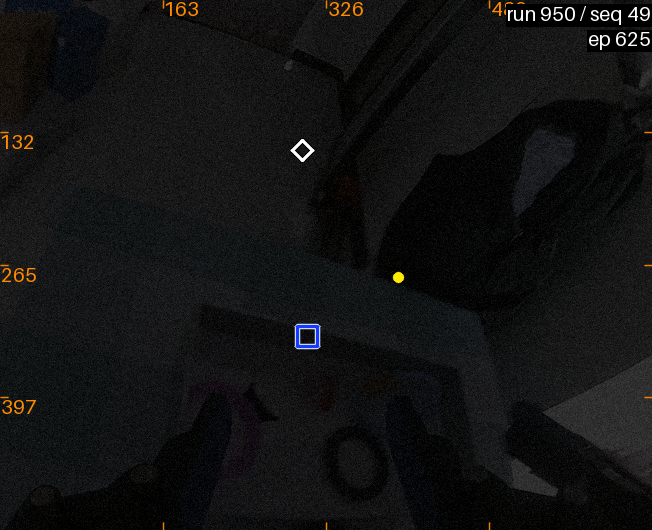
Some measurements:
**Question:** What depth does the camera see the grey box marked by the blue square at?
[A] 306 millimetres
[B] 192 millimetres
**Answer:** B

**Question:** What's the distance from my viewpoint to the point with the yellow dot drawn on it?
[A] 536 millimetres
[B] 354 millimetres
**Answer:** A

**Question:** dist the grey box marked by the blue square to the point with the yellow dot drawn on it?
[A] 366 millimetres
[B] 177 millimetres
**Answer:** A

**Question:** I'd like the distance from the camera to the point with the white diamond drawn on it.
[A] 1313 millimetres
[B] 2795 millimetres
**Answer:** A

